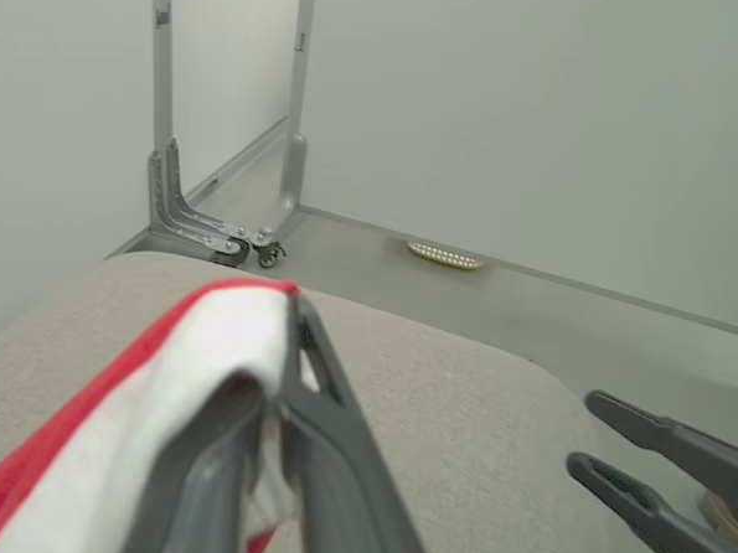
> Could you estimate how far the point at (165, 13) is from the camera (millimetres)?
1070 millimetres
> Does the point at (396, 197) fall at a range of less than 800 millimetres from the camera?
no
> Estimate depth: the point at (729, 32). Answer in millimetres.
1004 millimetres
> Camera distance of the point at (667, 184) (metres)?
1.149 metres
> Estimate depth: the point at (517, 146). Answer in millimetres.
1178 millimetres
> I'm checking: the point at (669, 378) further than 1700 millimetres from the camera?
no
